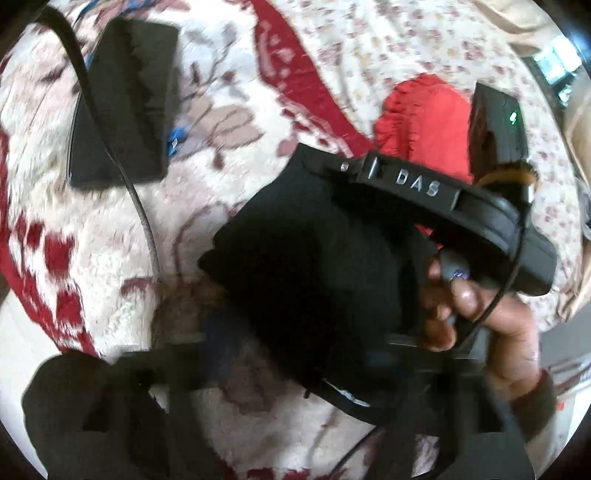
1. For this image, determine the depth of the red frilled cushion at <425, 115>. Measure in millimetres. Just the number.
285
2. What's the front-to-back distance from the fluffy white-and-red patterned blanket at <111, 259> to the spot at <172, 113>, relative to the camera, in millimetres? Just the number.
59
3. Give me the range from the camera to the black slab-shaped phone at <122, 118>. Measure in millimetres. Just the number.
107
4. Looking at this photo, what's the depth of the spot at <265, 85>, in millimetres? Just the number.
248
5. Which of these is closer to the viewer: the spot at <200, 218> or the spot at <414, 100>?
spot at <200, 218>
6. Distance from the red frilled cushion at <425, 115> to the black slab-shaped phone at <122, 118>, in millimetres? Just the number.
400
7. Check which of the spot at <449, 343> and the spot at <339, 135> is farther from the camera.
spot at <339, 135>
8. What's the range from the camera to the spot at <103, 312>, in millimetres? Just the number.
91
